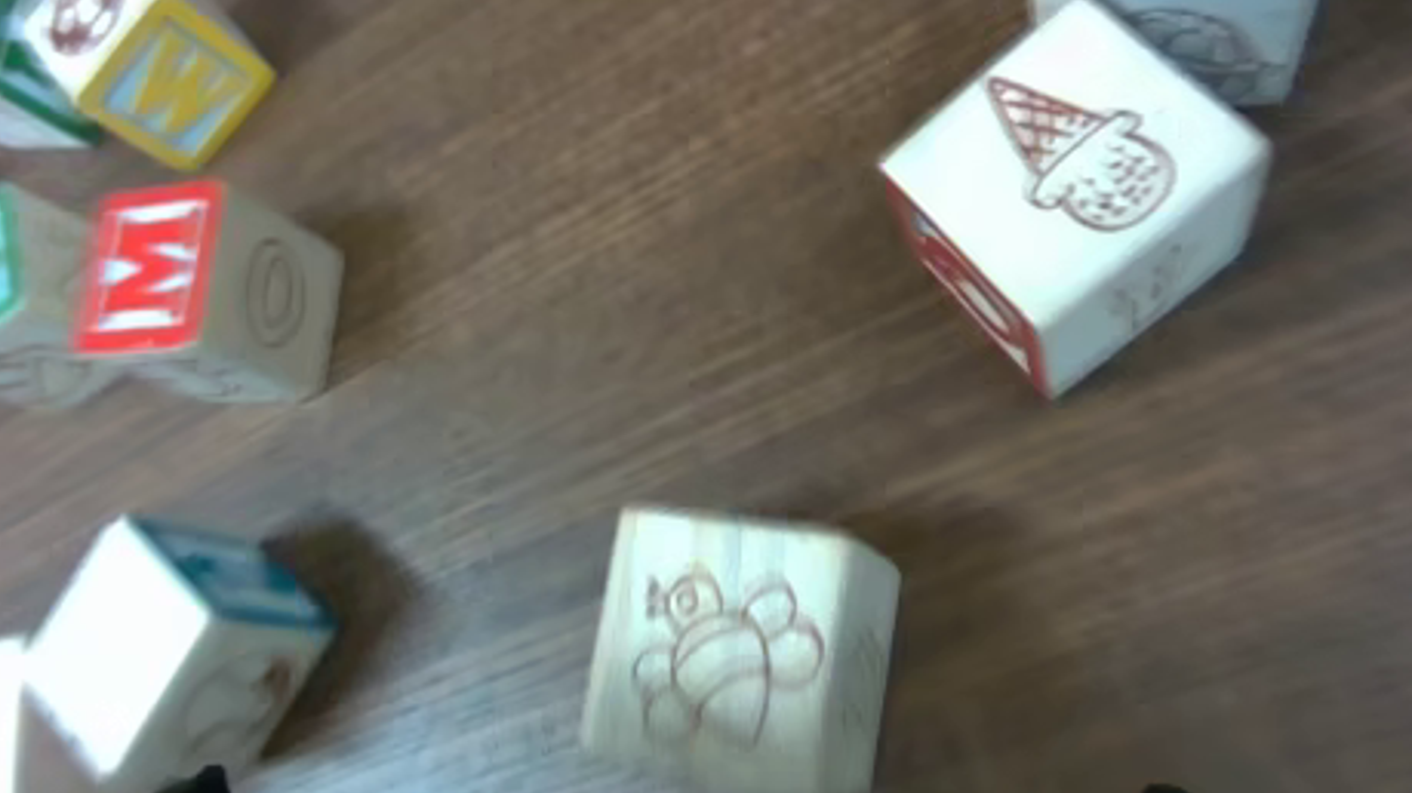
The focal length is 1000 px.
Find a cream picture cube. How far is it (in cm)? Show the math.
Location: (745, 613)
Opposite edges: (722, 787), (760, 522)
Size in pixels = √((760 - 722)² + (787 - 522)²) = 268 px
True size ≈ 3.1 cm
Depth = focal length · true size / size in pixels = 1000 · 3.1 / 268 = 11.6 cm
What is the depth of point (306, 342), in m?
0.185
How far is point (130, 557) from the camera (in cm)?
15.6
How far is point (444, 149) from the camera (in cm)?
19.1
